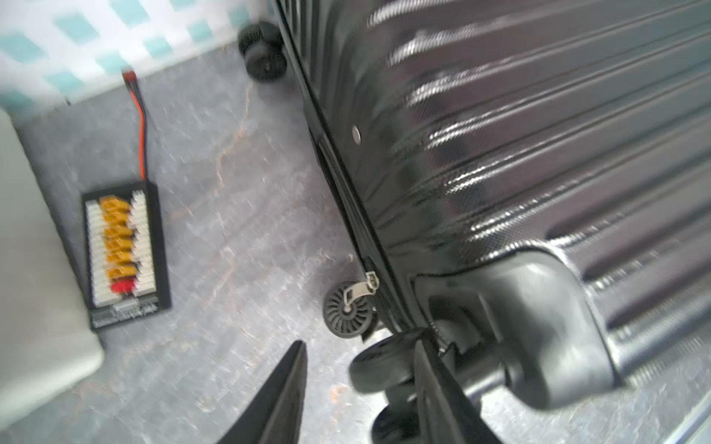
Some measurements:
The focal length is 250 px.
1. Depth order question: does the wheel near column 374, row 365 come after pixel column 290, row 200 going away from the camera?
nope
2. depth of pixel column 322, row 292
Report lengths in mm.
295mm
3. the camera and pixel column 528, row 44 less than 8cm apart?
nope
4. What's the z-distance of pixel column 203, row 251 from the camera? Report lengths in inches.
11.4in
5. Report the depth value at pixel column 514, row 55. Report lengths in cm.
11.9cm
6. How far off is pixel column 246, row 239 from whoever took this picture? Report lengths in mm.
298mm
